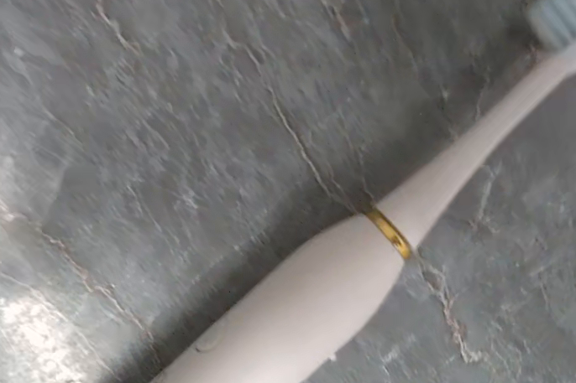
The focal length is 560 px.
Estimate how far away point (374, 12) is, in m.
0.132
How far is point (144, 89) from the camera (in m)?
0.130
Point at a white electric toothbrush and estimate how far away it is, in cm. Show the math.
Pixel: (309, 307)
Opposite edges: (273, 270), (345, 343)
Size in pixels = √((345 - 273)² + (343 - 270)²) = 103 px
Actual size ≈ 2.3 cm
Distance = focal length × actual size / size in pixels = 560 × 2.3 / 103 = 12.5 cm
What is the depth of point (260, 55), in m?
0.131
